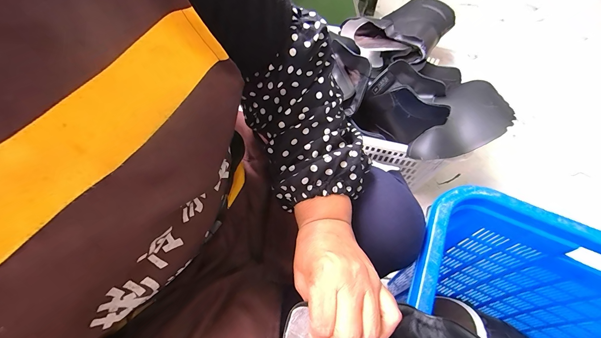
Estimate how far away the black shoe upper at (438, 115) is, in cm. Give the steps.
Endpoints: (363, 96), (506, 132)
True size: about 33.1 cm
Size in the image = sqrt((506 - 363)^2 + (132 - 96)^2) = 147 px
Focal length: about 270 px
Distance from the camera = focal length * true size / size in the image = 270 * 33.1 / 147 = 60.8 cm
